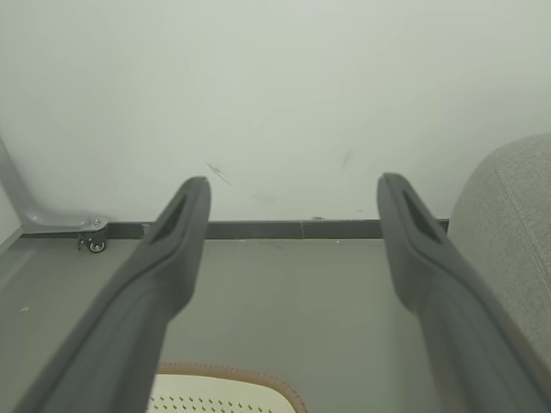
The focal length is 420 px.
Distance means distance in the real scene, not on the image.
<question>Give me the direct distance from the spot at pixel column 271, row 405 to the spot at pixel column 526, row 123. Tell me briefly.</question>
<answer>Best guess: 60.3 centimetres.</answer>
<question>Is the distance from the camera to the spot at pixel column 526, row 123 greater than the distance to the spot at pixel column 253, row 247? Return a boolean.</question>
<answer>False</answer>
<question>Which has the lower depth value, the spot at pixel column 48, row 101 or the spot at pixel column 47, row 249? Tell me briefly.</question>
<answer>The spot at pixel column 48, row 101.</answer>
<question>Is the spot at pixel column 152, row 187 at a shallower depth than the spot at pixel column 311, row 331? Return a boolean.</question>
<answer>False</answer>
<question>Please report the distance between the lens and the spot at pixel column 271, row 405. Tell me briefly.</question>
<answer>50.6 centimetres, roughly.</answer>
